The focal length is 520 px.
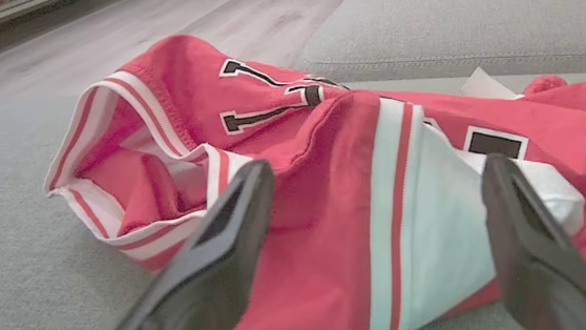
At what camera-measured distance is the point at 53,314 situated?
0.897ft

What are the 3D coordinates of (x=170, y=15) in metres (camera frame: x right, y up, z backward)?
(-0.575, 0.714, -2.530)

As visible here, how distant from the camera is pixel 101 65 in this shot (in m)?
1.996

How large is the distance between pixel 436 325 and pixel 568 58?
461 mm

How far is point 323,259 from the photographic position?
19.2 cm

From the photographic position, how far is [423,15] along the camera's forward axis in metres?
0.673

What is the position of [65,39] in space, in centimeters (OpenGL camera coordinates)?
(-99.8, 56.1, -242.6)

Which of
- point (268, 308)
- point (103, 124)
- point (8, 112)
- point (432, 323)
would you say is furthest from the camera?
point (8, 112)

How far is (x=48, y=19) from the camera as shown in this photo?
2.885 meters

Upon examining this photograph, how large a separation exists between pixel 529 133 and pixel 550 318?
211 millimetres

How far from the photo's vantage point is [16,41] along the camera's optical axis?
8.407ft

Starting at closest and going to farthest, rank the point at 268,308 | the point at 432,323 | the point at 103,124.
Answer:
the point at 268,308, the point at 432,323, the point at 103,124

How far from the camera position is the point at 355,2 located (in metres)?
0.820

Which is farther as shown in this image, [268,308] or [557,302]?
[268,308]

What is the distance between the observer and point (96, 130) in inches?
11.92

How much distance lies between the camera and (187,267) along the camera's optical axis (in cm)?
8.5

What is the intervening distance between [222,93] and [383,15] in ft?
1.597

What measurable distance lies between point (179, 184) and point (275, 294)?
0.099 m

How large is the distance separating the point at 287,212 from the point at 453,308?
0.081m

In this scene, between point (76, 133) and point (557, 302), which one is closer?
point (557, 302)

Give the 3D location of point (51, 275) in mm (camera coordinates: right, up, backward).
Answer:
(-126, -58, -298)

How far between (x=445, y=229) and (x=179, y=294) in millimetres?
133

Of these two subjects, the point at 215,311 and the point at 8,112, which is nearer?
the point at 215,311
